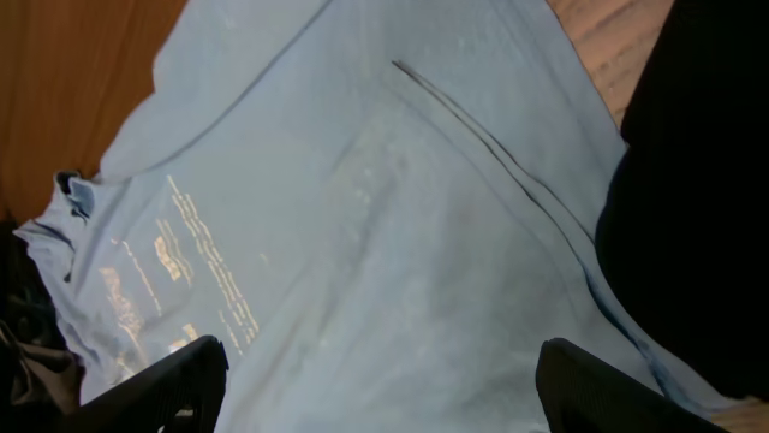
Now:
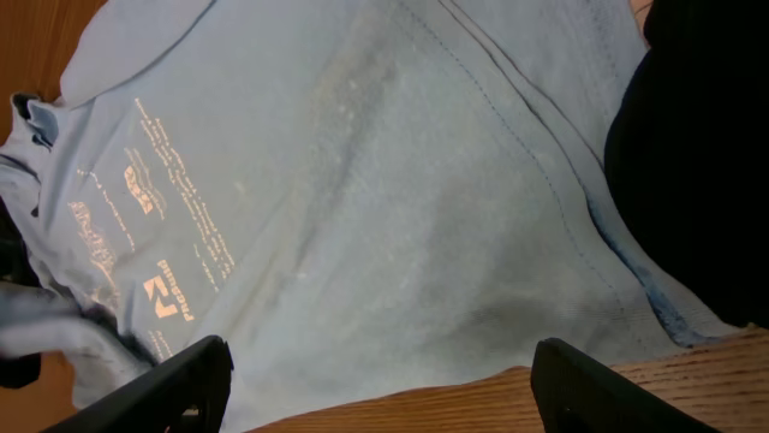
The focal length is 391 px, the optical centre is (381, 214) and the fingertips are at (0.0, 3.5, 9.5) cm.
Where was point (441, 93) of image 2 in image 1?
[449, 180]
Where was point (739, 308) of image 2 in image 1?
[738, 380]
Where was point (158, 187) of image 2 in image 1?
[186, 255]
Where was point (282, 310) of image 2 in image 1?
[305, 376]
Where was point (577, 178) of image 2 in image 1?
[576, 256]
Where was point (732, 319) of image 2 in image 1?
[731, 392]
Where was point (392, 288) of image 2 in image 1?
[410, 355]
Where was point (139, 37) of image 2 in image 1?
[175, 126]
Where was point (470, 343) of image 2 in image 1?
[488, 410]
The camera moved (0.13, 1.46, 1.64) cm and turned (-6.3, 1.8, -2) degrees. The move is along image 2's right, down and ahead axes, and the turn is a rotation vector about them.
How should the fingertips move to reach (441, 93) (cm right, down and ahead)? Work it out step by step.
In image 1: (449, 180)
Lens distortion: small
With the camera's turn undone = (449, 180) rotated by (6.3, -1.8, 2) degrees = (439, 139)
Shift in y = 139 − 93 = 46 px
Pixels from centre = 139 − 214 = -75 px
Depth = (focal length × move down − pixels from centre × move ahead) / shift = (391 × 1.46 − (-75) × 1.64) / 46 = (570.86 − (-123)) / 46 = 693.86 / 46 = 15.1 cm
Right of the camera = (x − centre x) × depth / focal length = (441 − 381) × 15.1 / 391 = 2.3 cm
Down from the camera = (y − centre y) × depth / focal length = (93 − 214) × 15.1 / 391 = -4.7 cm
Offset = (right, down, depth) − fingertips = (2.3, -4.7, 15.1) − (0.0, 3.5, 9.5) = (2.3, -8.2, 5.6) cm
If I closed now, would that point be between the fingertips? no
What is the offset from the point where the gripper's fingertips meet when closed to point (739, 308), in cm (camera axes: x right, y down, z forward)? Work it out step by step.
In image 1: (738, 380)
Lens distortion: small
With the camera's turn undone = (738, 380) rotated by (6.3, -1.8, 2) degrees = (698, 339)
Shift in x = 698 − 739 = -41 px
Pixels from centre = 698 − 381 = 317 px
Depth = (focal length × move right − pixels from centre × move ahead) / shift = (391 × 0.13 − 317 × 1.64) / (-41) = (50.83 − 519.88) / (-41) = -469.05 / (-41) = 11.4 cm
Right of the camera ≈ 10.6 cm
Down from the camera ≈ 2.8 cm
Offset = (right, down, depth) − fingertips = (10.6, 2.8, 11.4) − (0.0, 3.5, 9.5) = (10.6, -0.7, 1.9) cm
If I closed now, would that point be between the fingertips? no
